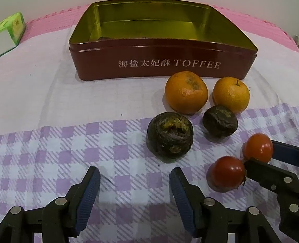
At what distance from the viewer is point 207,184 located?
0.12 meters

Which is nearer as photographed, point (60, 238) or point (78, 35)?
point (60, 238)

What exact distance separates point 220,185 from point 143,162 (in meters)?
0.07

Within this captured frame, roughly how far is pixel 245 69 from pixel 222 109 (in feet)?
0.33

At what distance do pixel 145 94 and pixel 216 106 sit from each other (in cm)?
7.4

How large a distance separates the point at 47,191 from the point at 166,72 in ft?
0.58

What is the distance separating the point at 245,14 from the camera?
40.9 centimetres

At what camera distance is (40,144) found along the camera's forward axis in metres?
0.13

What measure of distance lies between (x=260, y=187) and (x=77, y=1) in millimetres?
559

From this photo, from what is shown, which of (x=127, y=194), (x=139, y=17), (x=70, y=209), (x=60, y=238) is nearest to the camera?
(x=60, y=238)

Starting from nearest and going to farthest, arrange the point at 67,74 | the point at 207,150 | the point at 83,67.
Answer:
the point at 207,150
the point at 83,67
the point at 67,74

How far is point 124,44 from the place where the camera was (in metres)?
0.15

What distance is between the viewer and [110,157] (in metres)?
0.13

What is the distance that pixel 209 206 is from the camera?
74mm

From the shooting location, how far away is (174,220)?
10.7 centimetres

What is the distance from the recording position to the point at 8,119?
0.14 meters

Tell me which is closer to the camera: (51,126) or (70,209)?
(70,209)

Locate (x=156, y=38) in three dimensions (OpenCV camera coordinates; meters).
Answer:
(0.008, -0.082, 0.145)

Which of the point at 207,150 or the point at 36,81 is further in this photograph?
the point at 36,81

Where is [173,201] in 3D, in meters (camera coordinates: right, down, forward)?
(0.020, 0.063, 0.116)

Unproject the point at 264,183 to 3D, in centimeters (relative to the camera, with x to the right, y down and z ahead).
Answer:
(9.6, 4.9, 10.0)

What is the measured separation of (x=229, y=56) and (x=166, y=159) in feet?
0.47

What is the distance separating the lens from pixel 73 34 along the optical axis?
15.1 cm
